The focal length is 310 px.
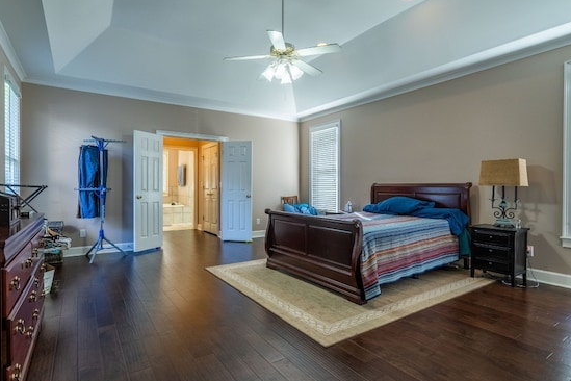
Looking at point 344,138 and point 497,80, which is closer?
point 497,80

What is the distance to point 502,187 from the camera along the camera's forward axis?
408cm

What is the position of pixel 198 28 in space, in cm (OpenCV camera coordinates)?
(-128, -235, 459)

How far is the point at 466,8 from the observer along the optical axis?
3.74 metres

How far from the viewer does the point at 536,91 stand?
3825 millimetres

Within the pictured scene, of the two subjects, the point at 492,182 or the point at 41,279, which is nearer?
the point at 41,279

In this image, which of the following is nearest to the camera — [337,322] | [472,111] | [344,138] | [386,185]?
[337,322]

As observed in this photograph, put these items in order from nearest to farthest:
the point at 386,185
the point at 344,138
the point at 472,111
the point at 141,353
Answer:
the point at 141,353 < the point at 472,111 < the point at 386,185 < the point at 344,138

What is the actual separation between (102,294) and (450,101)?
522 centimetres

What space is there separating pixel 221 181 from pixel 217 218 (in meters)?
0.91

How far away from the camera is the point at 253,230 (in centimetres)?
698

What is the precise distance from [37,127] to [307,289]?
4.79m

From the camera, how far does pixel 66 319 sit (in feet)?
8.52

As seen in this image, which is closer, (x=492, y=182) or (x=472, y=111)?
(x=492, y=182)

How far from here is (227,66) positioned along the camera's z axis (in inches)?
226

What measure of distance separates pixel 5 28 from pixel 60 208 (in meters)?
2.68

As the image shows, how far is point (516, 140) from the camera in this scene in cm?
398

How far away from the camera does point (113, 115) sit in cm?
542

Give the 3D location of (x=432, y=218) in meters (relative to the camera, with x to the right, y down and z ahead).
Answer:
(2.06, 0.39, 4.38)

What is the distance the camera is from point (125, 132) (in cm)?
552

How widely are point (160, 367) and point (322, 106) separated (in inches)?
226

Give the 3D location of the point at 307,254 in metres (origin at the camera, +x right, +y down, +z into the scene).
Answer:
(0.26, 0.77, 3.70)

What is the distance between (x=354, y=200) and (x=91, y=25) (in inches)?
198
